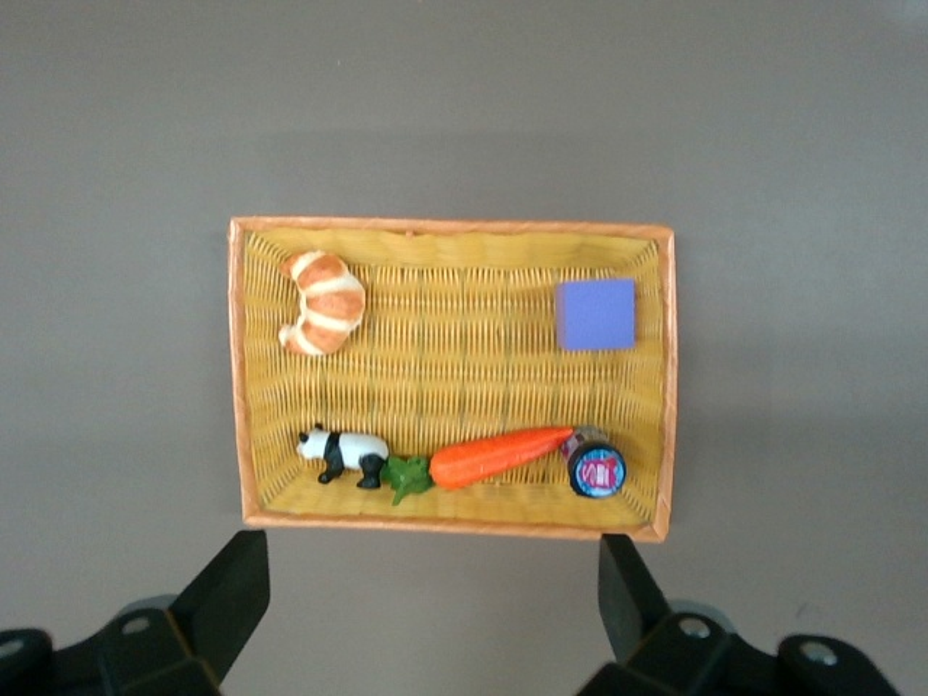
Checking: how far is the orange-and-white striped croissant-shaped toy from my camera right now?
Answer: 51.1 cm
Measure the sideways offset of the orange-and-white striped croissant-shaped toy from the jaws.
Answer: 11.6 cm left
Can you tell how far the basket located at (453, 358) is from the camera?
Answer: 56.1 cm
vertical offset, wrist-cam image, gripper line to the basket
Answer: 2.3 cm up
